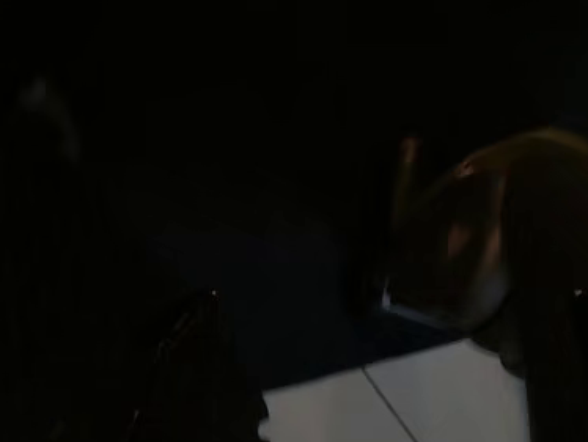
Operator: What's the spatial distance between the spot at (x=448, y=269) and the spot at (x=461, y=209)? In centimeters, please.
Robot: 3.6 centimeters.
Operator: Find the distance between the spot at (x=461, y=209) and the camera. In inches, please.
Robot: 13.1 inches.
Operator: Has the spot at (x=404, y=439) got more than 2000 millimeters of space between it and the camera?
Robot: No.
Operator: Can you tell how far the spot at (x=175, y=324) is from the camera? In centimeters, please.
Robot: 9.8 centimeters.
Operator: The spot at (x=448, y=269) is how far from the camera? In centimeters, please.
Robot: 34.8 centimeters.
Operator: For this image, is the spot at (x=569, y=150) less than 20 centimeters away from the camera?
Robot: No.
